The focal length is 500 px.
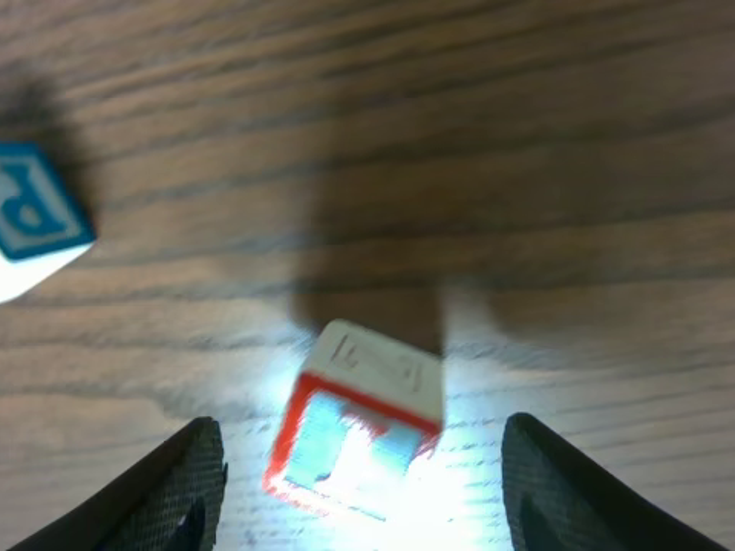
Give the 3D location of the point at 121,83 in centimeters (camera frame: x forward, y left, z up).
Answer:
(11.8, 5.9, 4.7)

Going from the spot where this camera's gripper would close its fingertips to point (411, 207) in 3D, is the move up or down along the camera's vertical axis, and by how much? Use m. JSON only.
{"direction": "up", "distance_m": 0.050}

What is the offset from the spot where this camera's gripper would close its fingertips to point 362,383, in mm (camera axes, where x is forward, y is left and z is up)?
(3, -2, 13)

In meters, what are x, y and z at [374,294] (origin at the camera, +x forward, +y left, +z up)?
(0.121, -0.002, -0.005)

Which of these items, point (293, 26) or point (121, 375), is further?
point (121, 375)

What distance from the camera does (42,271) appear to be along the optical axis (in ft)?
0.40

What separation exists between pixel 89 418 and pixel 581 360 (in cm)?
13.4

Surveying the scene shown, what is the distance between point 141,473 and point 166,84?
89mm

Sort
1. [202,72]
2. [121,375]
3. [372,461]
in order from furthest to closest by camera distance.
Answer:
[121,375] → [202,72] → [372,461]

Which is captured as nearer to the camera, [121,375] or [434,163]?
[434,163]

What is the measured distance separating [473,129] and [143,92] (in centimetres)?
7.9

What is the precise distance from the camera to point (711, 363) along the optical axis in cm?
11.4

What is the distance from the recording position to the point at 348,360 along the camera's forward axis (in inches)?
4.13

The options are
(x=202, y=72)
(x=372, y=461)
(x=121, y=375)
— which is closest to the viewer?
(x=372, y=461)

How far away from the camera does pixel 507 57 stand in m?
0.10

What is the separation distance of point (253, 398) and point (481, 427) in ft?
0.20

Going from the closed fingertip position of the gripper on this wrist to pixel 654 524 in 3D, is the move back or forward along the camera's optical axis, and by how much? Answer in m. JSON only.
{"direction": "back", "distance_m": 0.037}

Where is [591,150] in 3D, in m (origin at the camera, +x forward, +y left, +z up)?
(0.107, -0.048, 0.027)

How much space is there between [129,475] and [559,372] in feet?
0.31

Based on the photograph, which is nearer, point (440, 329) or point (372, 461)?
point (372, 461)

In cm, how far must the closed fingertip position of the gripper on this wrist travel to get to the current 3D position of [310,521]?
5.7

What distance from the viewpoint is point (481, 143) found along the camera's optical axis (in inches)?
4.33

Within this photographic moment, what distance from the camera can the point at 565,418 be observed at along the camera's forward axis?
0.398 feet

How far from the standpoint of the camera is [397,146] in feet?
0.37

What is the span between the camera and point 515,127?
0.11 metres

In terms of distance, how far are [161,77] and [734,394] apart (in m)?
0.15

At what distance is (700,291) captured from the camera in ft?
0.36
